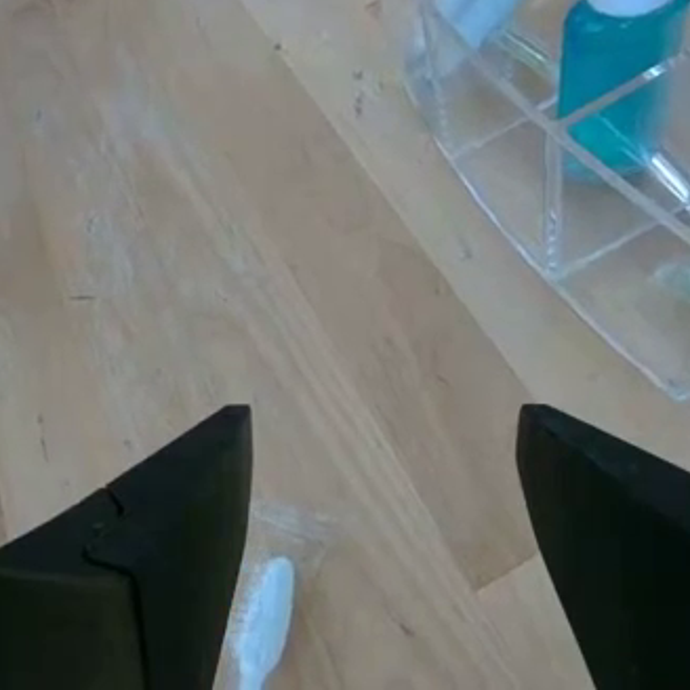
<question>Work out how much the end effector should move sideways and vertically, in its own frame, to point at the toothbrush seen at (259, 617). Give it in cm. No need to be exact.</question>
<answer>3 centimetres left / 10 centimetres down</answer>
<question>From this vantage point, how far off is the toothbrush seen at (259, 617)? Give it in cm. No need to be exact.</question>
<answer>20 centimetres</answer>
